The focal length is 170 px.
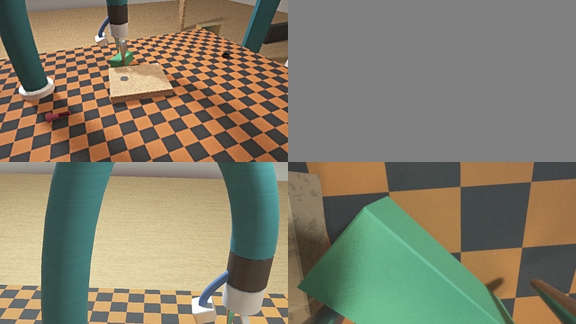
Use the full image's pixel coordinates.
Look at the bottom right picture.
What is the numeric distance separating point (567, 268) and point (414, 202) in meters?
0.103

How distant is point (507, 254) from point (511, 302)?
3.6 centimetres

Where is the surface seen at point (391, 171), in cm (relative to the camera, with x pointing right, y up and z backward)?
(-2.0, 3.5, -8.3)

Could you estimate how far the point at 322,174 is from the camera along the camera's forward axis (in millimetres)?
82

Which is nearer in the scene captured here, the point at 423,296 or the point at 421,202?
the point at 423,296

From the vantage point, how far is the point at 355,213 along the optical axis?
8.9cm

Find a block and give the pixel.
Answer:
[398,275]

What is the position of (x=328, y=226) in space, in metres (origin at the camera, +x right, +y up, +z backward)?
(-0.056, 0.009, -0.091)

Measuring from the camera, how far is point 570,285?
0.111 metres

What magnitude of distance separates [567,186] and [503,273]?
58mm

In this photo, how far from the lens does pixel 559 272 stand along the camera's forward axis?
0.107 meters

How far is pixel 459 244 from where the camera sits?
98 millimetres

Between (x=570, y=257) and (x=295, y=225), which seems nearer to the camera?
(x=295, y=225)

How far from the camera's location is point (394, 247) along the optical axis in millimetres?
57

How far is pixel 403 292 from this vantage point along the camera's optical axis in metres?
0.063

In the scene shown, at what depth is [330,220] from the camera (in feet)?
0.295

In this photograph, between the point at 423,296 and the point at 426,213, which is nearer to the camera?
the point at 423,296
